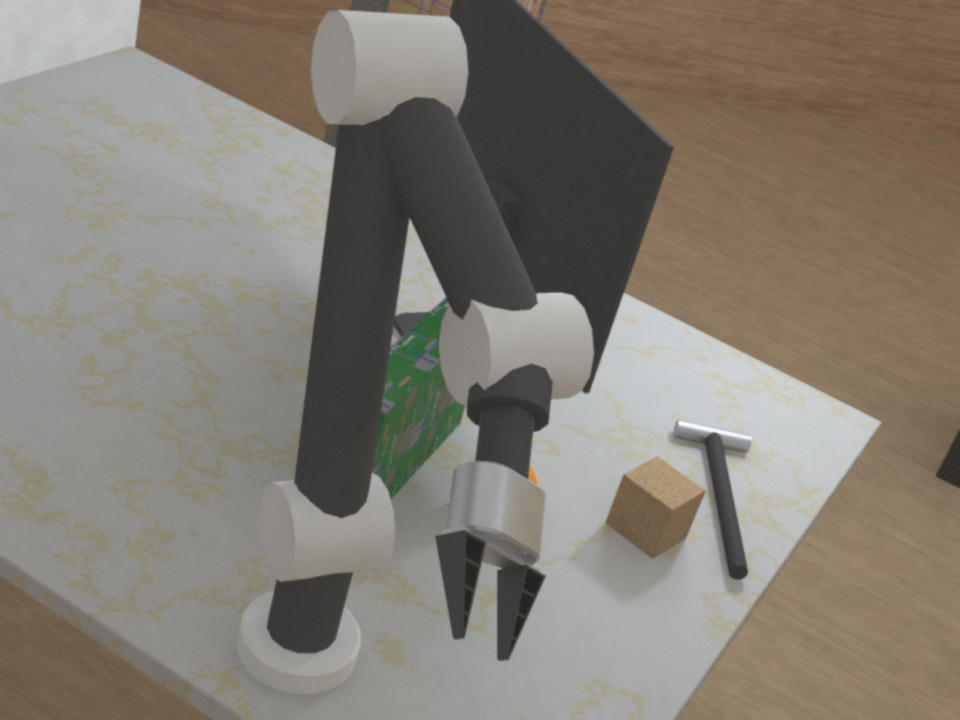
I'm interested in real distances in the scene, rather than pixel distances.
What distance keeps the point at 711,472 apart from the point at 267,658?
0.768 meters

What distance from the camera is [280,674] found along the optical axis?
1530 millimetres

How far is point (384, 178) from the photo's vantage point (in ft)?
4.326

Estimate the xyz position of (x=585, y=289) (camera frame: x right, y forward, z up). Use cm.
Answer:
(13.4, 187.5, 9.0)

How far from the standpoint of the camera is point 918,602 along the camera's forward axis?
3.177 meters

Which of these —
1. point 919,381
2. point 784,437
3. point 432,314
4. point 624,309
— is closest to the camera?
point 432,314

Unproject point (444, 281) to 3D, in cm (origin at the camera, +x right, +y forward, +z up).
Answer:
(-3.2, 133.0, 7.1)

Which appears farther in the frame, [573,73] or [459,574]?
[573,73]

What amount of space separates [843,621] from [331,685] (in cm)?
176.9

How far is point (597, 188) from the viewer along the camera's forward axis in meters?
1.838

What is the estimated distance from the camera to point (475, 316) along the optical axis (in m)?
1.314

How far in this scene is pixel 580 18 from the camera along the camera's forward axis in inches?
201.79

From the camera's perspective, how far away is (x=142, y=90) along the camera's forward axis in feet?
8.689

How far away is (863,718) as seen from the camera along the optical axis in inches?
111.35

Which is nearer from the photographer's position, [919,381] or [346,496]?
[346,496]

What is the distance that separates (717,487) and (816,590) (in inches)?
47.94

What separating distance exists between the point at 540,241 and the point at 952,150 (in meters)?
4.049
